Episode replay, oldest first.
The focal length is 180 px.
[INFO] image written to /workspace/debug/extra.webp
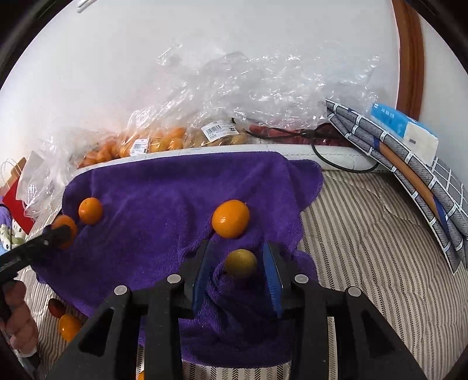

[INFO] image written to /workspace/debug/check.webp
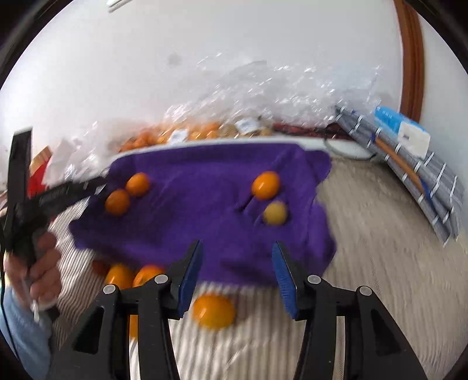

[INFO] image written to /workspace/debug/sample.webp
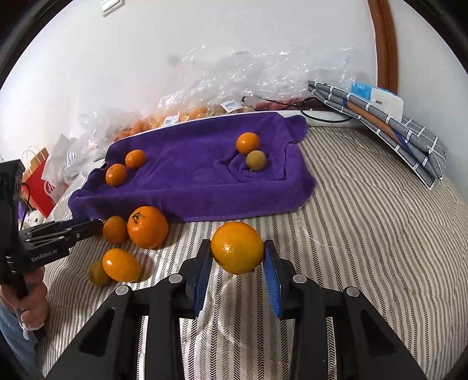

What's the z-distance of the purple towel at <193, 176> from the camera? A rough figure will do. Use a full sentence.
The depth of the purple towel at <193, 176> is 24 centimetres.
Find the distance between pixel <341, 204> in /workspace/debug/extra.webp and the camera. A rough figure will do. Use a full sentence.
Pixel <341, 204> in /workspace/debug/extra.webp sits 19 centimetres from the camera.
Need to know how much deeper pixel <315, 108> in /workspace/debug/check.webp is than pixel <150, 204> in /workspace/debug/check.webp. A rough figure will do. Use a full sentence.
Pixel <315, 108> in /workspace/debug/check.webp is more remote from the camera than pixel <150, 204> in /workspace/debug/check.webp by 4 centimetres.
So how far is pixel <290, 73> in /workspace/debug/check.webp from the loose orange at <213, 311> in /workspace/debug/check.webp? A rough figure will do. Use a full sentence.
Measured point to point, pixel <290, 73> in /workspace/debug/check.webp and the loose orange at <213, 311> in /workspace/debug/check.webp are 43 centimetres apart.
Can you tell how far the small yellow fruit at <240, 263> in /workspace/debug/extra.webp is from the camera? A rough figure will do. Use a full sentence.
From the lens, the small yellow fruit at <240, 263> in /workspace/debug/extra.webp is about 12 centimetres away.
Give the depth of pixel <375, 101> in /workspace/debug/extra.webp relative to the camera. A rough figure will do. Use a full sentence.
Pixel <375, 101> in /workspace/debug/extra.webp lies at roughly 27 centimetres from the camera.
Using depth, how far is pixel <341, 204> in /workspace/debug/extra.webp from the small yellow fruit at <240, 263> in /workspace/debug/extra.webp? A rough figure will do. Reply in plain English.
Straight-line distance, pixel <341, 204> in /workspace/debug/extra.webp to the small yellow fruit at <240, 263> in /workspace/debug/extra.webp: 14 centimetres.
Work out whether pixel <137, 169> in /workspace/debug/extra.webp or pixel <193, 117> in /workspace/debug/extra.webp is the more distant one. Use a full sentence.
Of pixel <137, 169> in /workspace/debug/extra.webp and pixel <193, 117> in /workspace/debug/extra.webp, the one with the larger depth is pixel <193, 117> in /workspace/debug/extra.webp.
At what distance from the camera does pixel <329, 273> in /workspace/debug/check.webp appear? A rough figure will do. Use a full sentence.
Pixel <329, 273> in /workspace/debug/check.webp appears at a camera distance of 15 centimetres.
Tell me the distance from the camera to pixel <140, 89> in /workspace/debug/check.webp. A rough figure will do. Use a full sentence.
The camera sees pixel <140, 89> in /workspace/debug/check.webp at a depth of 38 centimetres.
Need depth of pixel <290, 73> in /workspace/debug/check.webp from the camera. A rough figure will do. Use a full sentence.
From the lens, pixel <290, 73> in /workspace/debug/check.webp is about 31 centimetres away.
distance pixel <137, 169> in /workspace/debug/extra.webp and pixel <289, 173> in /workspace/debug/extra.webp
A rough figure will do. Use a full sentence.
The distance from pixel <137, 169> in /workspace/debug/extra.webp to pixel <289, 173> in /workspace/debug/extra.webp is 21 centimetres.
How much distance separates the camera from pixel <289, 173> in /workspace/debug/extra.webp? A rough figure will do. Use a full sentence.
The depth of pixel <289, 173> in /workspace/debug/extra.webp is 18 centimetres.
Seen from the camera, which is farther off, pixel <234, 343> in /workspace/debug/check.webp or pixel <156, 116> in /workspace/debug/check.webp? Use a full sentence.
For pixel <234, 343> in /workspace/debug/check.webp versus pixel <156, 116> in /workspace/debug/check.webp, the deeper object is pixel <156, 116> in /workspace/debug/check.webp.
